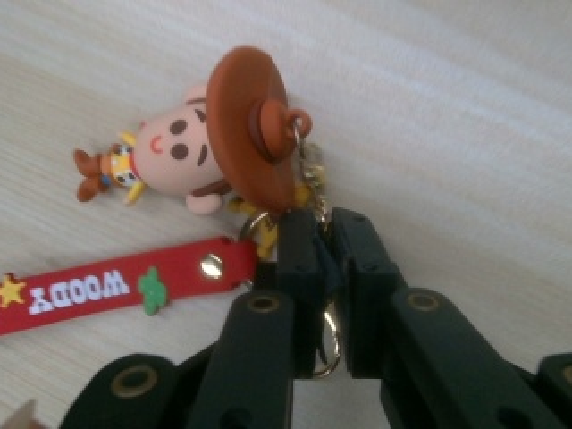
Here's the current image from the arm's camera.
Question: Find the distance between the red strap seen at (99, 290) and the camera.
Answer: approximately 0.125 metres

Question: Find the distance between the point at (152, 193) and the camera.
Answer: approximately 0.128 metres

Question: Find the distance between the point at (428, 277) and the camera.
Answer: approximately 0.116 metres

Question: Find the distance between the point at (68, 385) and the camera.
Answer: approximately 0.138 metres

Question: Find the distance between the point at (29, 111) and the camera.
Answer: approximately 0.133 metres

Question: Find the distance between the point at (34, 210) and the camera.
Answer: approximately 0.136 metres

